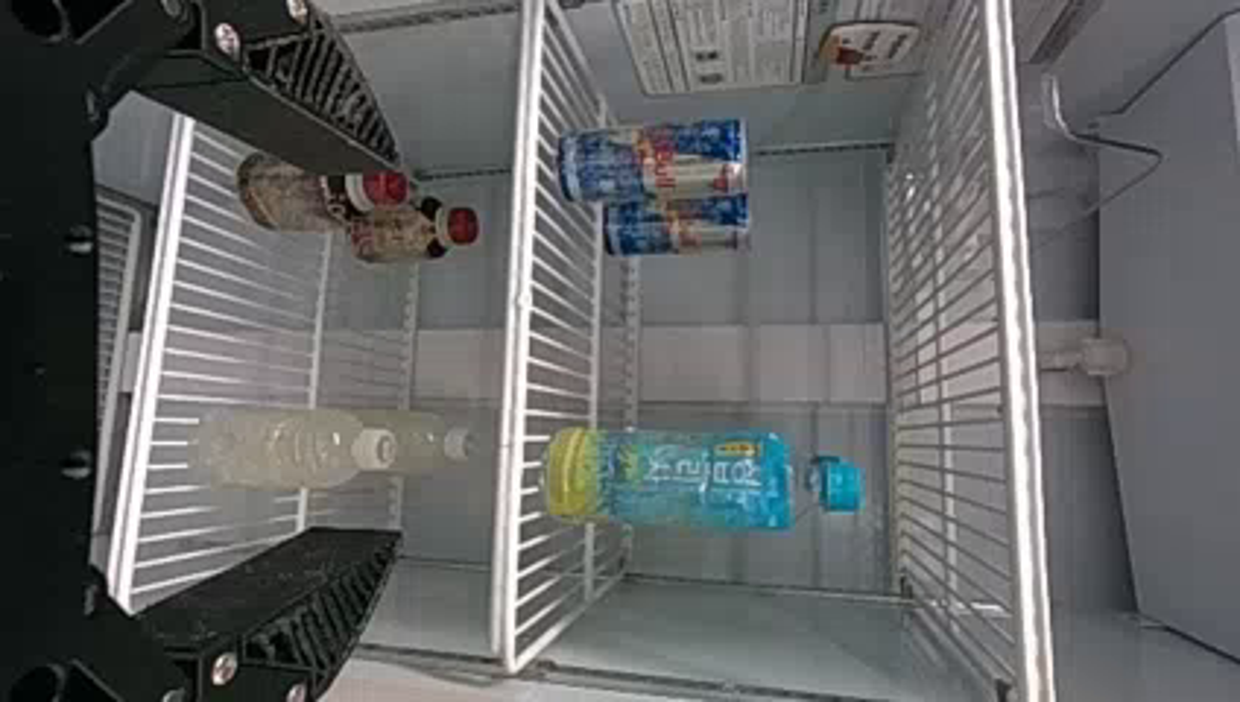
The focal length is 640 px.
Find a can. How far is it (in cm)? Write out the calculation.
Position in the image: (674, 162)
Edge pixels: (559, 165), (746, 157)
Size in pixels = sqrt((746 - 559)^2 + (165 - 157)^2) = 187 px
Real size: about 13.0 cm
Distance = focal length * real size / size in pixels = 640 * 13.0 / 187 = 44.5 cm
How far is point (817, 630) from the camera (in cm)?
50.5
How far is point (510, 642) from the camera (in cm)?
37.0
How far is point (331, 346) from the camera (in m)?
0.693
